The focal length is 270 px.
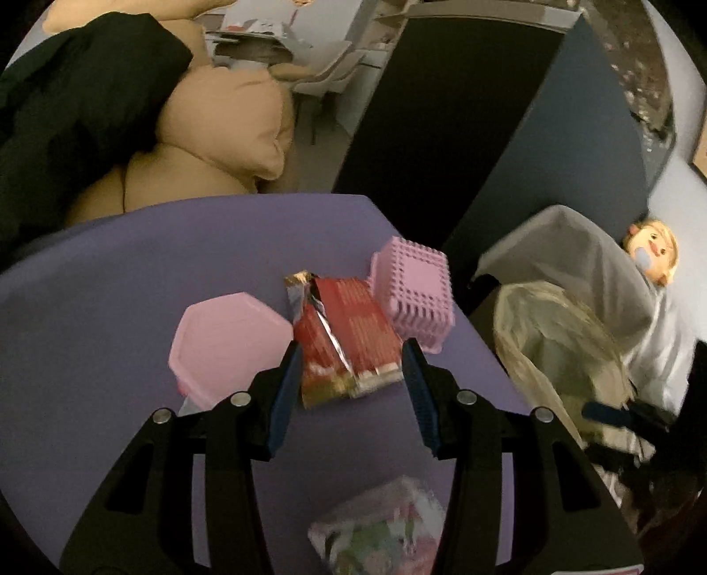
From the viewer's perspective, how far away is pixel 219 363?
10.6cm

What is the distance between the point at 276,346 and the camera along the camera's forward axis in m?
0.121

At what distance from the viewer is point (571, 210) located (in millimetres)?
315

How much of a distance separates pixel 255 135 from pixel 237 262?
18.6 centimetres

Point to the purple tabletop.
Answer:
[111,288]

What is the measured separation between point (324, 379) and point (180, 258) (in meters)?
0.137

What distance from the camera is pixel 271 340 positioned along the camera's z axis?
0.400ft

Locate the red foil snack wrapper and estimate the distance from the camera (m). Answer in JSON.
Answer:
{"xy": [345, 341], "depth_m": 0.142}

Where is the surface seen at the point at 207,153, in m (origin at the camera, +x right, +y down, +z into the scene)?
(-0.187, -0.169, 0.291)

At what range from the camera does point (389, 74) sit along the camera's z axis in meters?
0.492

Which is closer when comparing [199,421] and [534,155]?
[199,421]

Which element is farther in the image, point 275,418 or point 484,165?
point 484,165

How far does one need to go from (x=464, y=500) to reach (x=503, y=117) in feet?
1.199

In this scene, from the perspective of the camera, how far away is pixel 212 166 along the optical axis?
30.0cm

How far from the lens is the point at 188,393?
94mm

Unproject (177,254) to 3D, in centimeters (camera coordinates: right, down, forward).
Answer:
(-12.9, -2.1, 17.3)

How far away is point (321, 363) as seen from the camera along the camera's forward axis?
132mm

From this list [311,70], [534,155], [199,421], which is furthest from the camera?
[311,70]

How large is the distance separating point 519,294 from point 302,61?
7.552ft
